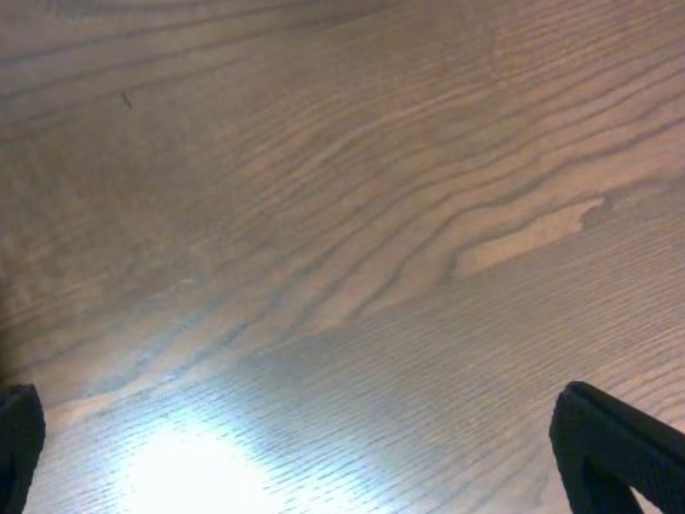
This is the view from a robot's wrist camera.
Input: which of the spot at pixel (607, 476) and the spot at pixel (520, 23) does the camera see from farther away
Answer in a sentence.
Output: For the spot at pixel (607, 476) versus the spot at pixel (520, 23), the deeper object is the spot at pixel (520, 23).
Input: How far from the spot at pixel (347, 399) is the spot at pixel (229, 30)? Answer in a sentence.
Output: From the spot at pixel (229, 30) to the spot at pixel (347, 399) it is 0.265 meters.
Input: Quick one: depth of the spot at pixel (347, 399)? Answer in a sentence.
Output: Seen from the camera, the spot at pixel (347, 399) lies at a depth of 0.327 meters.
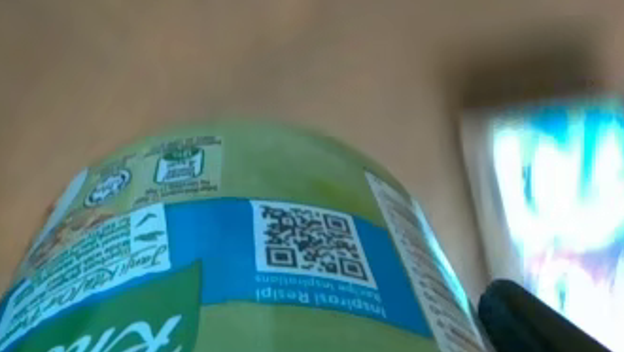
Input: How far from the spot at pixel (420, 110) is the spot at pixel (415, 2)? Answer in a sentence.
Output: From the spot at pixel (415, 2) to the spot at pixel (420, 110) it is 0.055 meters.
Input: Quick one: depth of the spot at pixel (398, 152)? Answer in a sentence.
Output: Seen from the camera, the spot at pixel (398, 152) lies at a depth of 0.319 meters.
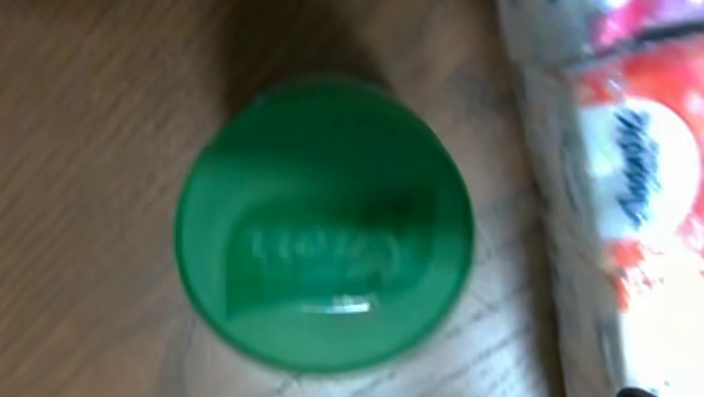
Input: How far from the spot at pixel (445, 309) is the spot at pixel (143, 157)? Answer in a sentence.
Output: From the spot at pixel (143, 157) to the spot at pixel (445, 309) it is 0.126 meters.
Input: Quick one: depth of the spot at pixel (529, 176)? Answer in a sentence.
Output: Seen from the camera, the spot at pixel (529, 176) lies at a depth of 0.205 meters.
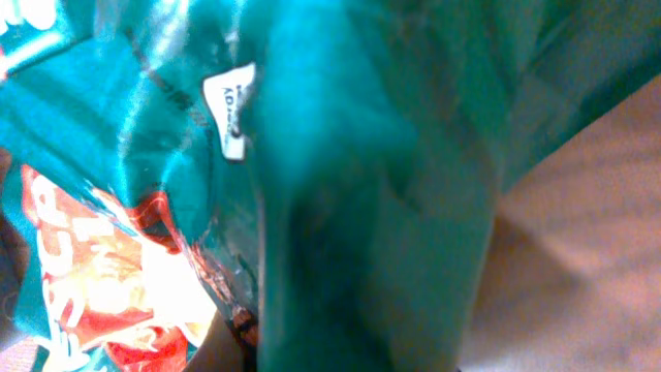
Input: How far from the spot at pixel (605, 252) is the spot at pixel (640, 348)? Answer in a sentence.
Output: From the spot at pixel (640, 348) to the spot at pixel (605, 252) it is 0.035 meters.
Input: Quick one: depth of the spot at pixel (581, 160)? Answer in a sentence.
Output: Seen from the camera, the spot at pixel (581, 160) lies at a depth of 0.099 meters.
